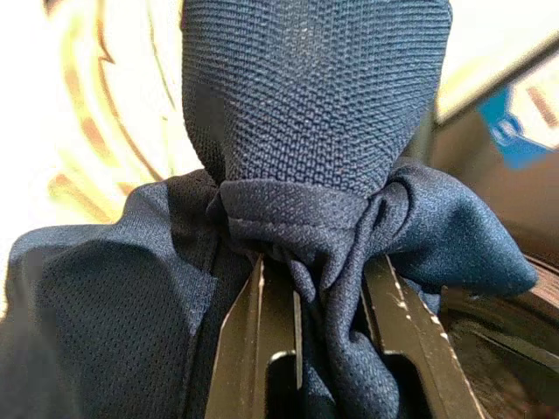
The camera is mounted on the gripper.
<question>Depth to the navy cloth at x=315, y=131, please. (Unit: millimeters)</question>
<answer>80 mm</answer>
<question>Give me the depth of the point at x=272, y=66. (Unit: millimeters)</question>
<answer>79 mm</answer>
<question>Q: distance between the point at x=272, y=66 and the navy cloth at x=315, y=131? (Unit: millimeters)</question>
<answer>18 mm</answer>
